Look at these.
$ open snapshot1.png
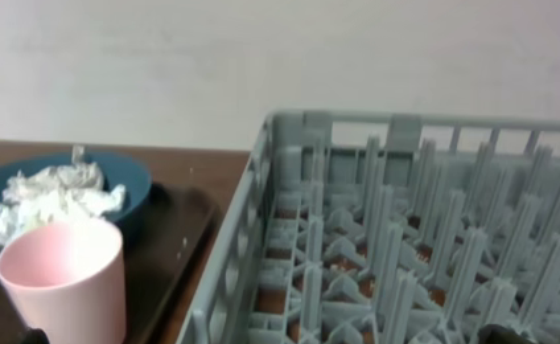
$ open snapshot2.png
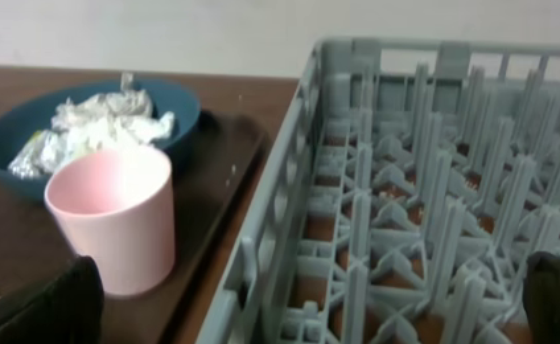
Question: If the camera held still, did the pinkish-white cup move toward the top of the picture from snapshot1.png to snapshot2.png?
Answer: yes

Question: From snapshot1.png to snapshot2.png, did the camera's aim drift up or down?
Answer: down

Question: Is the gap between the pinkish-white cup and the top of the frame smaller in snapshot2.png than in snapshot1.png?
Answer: yes

